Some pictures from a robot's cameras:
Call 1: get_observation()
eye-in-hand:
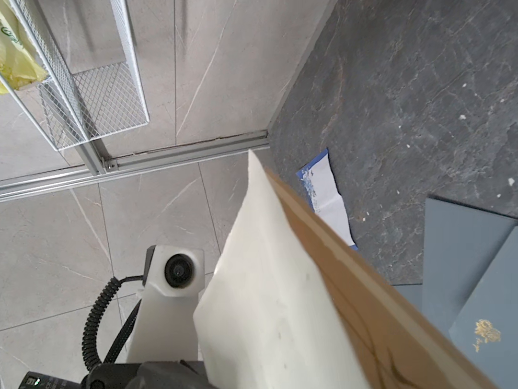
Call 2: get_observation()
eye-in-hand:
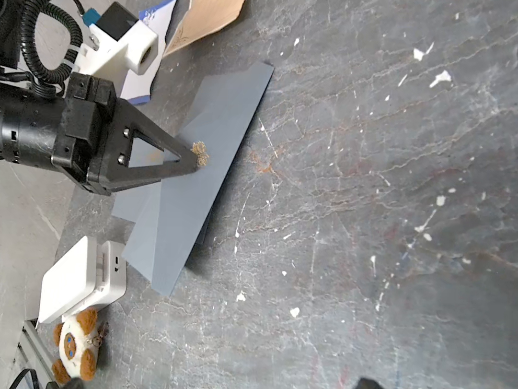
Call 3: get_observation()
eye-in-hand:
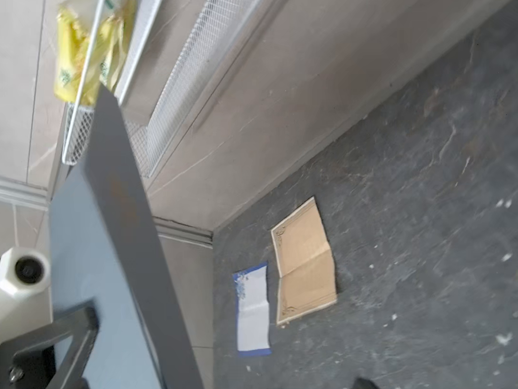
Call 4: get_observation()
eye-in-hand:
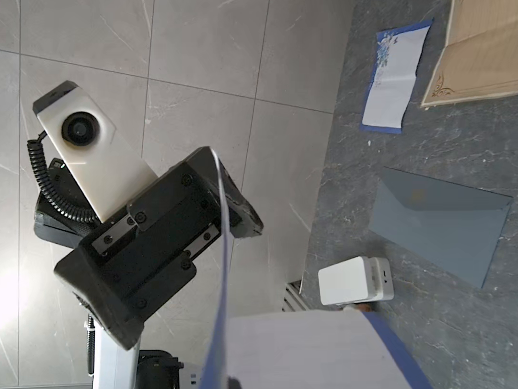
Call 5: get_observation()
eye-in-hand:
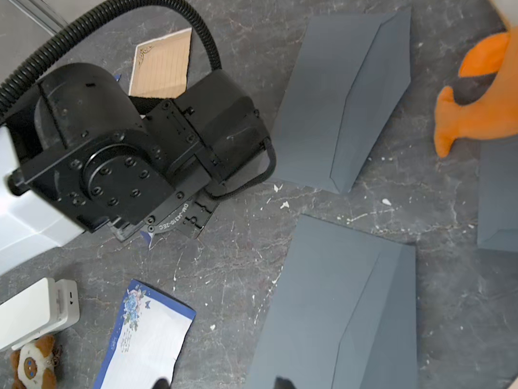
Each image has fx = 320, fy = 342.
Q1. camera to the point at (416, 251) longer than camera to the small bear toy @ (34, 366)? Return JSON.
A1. {"estimate": false}

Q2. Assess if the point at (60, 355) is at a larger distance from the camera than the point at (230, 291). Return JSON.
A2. {"estimate": true}

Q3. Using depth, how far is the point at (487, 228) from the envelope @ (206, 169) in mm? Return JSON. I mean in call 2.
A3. {"estimate_mm": 212}

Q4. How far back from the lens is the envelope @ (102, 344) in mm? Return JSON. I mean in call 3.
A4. {"estimate_mm": 158}

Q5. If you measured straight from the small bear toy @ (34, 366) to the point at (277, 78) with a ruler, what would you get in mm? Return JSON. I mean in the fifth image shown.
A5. {"estimate_mm": 531}

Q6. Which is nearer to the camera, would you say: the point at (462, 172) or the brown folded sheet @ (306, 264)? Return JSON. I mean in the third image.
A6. {"estimate": "point at (462, 172)"}

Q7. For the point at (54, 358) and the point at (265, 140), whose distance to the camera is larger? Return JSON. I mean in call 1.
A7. {"estimate": "point at (265, 140)"}

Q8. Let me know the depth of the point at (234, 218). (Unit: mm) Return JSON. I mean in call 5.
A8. {"estimate_mm": 424}

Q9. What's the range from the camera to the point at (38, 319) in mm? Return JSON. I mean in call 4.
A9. {"estimate_mm": 702}

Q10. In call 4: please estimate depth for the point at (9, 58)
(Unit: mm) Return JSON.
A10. {"estimate_mm": 599}

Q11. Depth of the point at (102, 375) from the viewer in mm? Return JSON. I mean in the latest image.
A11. {"estimate_mm": 428}

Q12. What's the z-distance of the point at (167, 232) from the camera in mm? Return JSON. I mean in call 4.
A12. {"estimate_mm": 220}

